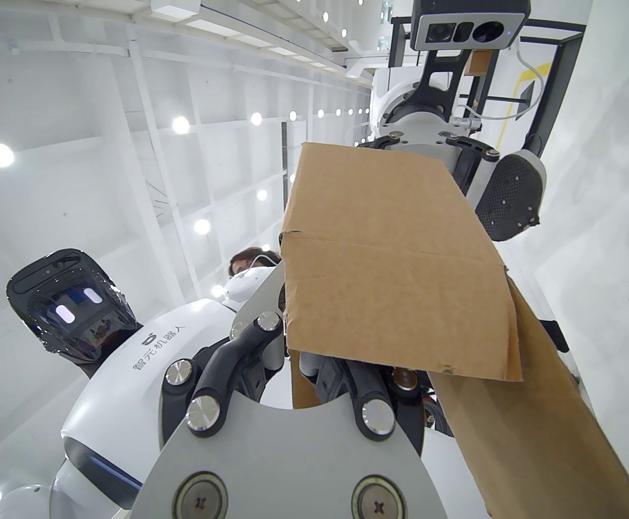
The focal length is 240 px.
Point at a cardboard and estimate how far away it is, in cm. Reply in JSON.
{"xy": [398, 271], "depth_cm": 7.0}
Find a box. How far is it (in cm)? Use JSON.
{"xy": [370, 220], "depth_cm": 8.0}
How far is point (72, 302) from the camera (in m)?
0.413
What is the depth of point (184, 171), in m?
3.673
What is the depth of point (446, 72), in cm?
18.6
